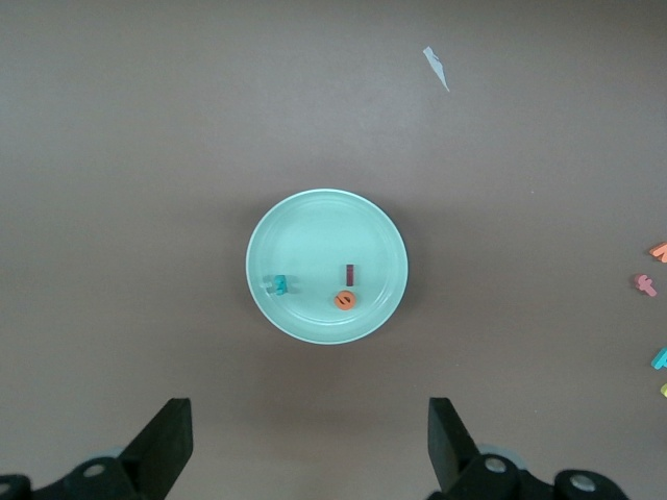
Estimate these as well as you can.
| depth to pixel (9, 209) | 20.0 in |
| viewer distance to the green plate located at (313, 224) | 19.6 in |
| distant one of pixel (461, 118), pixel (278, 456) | pixel (278, 456) |
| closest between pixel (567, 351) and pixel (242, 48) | pixel (242, 48) |
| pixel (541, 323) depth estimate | 20.7 in |
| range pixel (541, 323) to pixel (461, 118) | 11.2 in |
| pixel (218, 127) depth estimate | 18.8 in |
